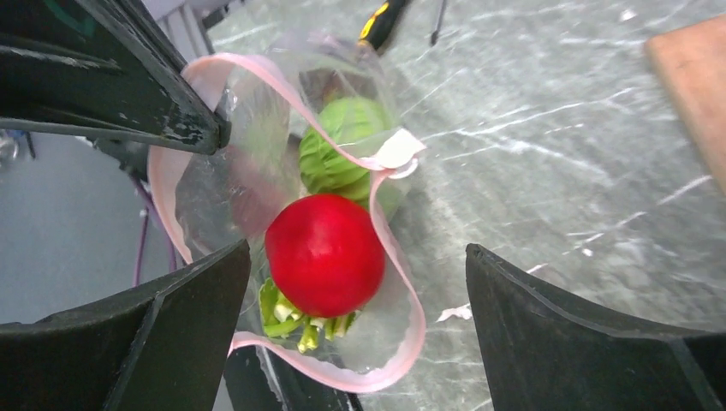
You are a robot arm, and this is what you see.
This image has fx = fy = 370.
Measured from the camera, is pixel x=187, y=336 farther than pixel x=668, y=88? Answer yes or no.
no
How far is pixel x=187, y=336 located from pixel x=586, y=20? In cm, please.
about 47.5 cm
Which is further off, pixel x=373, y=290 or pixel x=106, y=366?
pixel x=373, y=290
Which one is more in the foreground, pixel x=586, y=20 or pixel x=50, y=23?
pixel x=50, y=23
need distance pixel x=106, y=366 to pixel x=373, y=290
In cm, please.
about 17.6 cm
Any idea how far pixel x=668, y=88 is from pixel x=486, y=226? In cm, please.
about 21.7 cm
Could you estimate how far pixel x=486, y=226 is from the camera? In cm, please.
about 36.8 cm
